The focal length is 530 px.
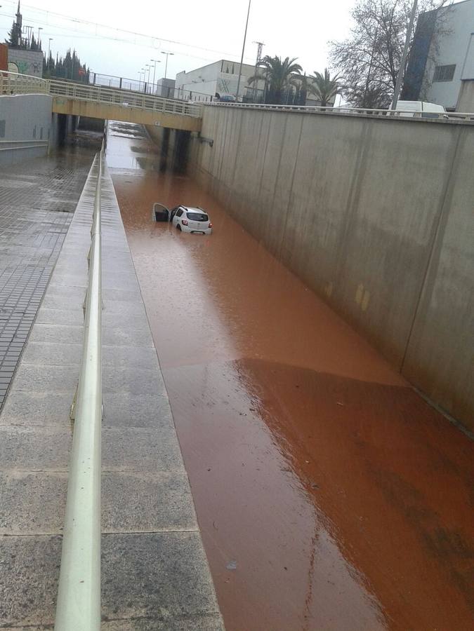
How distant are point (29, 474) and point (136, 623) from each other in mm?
1388

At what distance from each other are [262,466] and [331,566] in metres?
1.86

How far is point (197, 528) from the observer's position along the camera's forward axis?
3.45m

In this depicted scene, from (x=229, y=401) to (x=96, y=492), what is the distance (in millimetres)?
7000

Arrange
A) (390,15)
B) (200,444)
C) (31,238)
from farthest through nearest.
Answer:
(390,15) → (31,238) → (200,444)

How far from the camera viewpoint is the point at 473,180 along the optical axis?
384 inches

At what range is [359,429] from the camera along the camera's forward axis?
8.79 m

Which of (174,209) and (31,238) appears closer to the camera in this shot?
(31,238)

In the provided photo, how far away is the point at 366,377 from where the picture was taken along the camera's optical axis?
430 inches

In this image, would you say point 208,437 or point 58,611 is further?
point 208,437

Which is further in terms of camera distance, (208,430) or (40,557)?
(208,430)

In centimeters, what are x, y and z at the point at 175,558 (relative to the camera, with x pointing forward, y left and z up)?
(315, 36, -145)

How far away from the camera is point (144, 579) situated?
2.95 meters

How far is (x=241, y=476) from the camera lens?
7.08 meters

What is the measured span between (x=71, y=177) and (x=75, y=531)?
2349cm

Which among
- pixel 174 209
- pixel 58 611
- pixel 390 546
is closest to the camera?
pixel 58 611

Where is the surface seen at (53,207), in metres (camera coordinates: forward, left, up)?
(15.81, 5.46, 3.24)

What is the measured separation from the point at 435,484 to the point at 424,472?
288 millimetres

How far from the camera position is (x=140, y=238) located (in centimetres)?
2156

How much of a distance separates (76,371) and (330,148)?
1356 cm

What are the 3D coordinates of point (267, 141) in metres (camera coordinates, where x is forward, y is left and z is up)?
(23.92, -1.36, 7.84)

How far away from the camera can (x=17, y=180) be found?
65.7 ft

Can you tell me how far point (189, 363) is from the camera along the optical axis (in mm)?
10523
